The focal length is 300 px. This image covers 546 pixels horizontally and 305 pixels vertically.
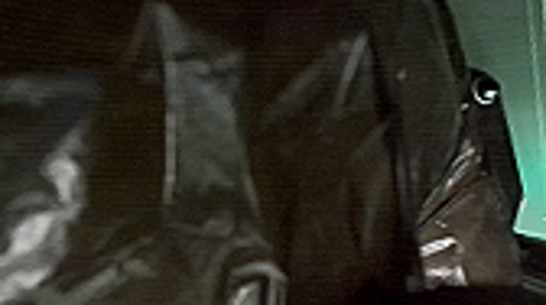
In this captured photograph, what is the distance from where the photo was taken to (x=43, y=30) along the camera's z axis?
88mm

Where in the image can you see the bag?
(206, 121)

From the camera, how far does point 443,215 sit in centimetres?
14.7

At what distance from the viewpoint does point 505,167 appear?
1.670ft

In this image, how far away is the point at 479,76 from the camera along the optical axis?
1.685 ft

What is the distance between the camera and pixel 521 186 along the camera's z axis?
59.6cm

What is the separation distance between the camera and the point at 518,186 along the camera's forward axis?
58.0 cm
